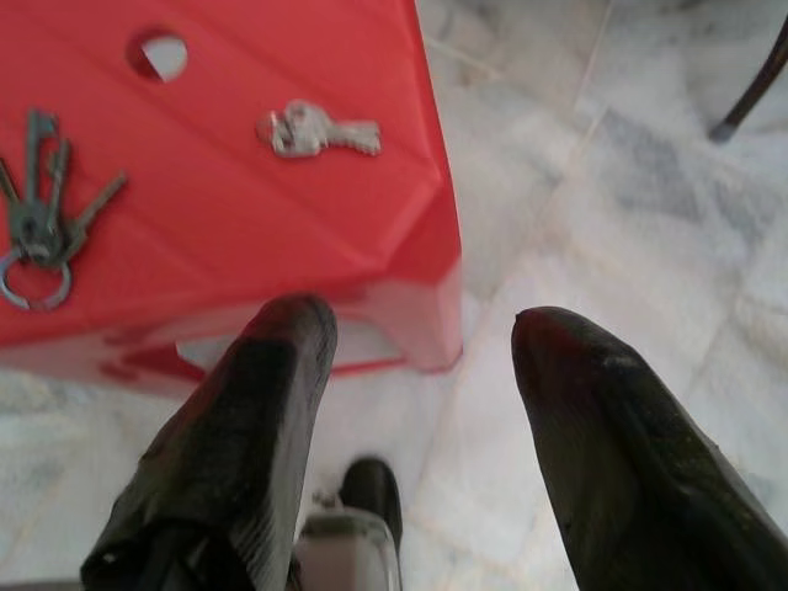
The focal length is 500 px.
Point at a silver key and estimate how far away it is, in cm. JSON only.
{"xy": [319, 129], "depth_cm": 23.0}
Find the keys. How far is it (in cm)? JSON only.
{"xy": [42, 223], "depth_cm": 22.8}
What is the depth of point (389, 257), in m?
0.22
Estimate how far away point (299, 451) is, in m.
0.07
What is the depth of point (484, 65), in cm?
72.0
